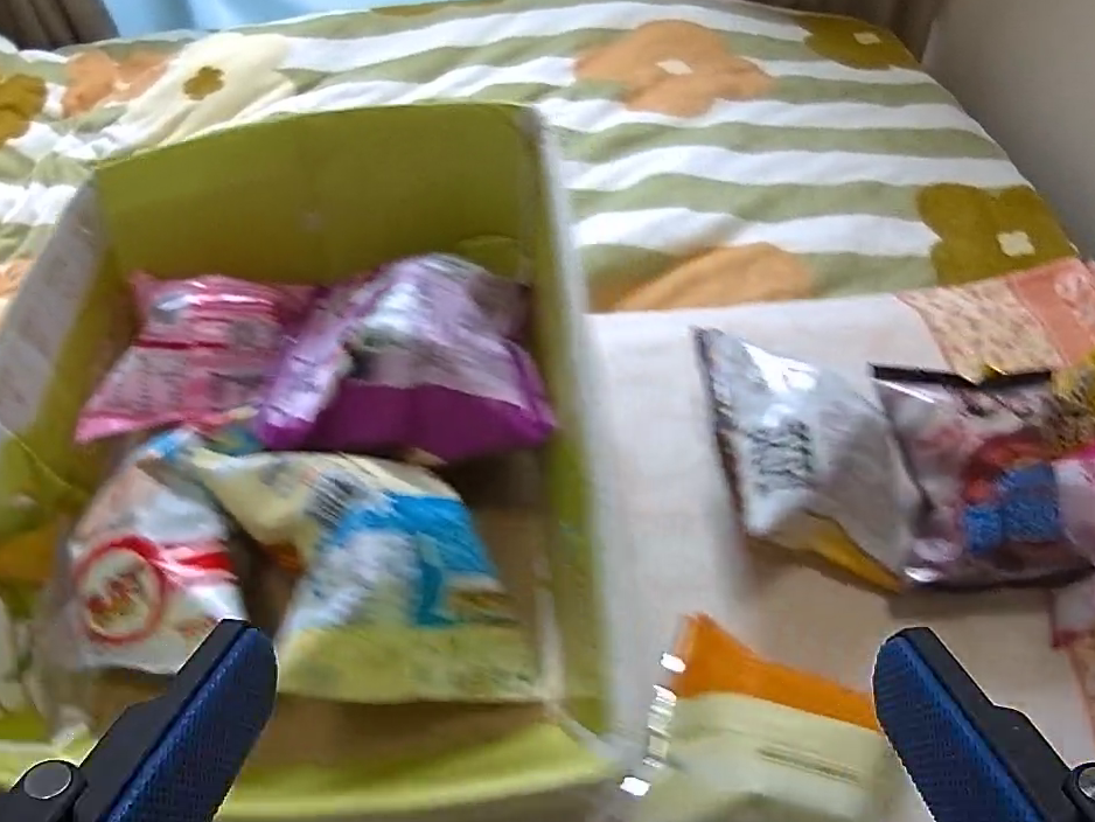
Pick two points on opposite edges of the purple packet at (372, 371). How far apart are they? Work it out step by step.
Physical size ≈ 11.9 cm
Endpoints: (261, 394), (520, 342)
Apparent size = sqrt((520 - 261)^2 + (394 - 342)^2) = 264 px
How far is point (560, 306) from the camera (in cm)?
26.3
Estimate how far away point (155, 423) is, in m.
0.294
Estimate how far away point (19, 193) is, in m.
0.751
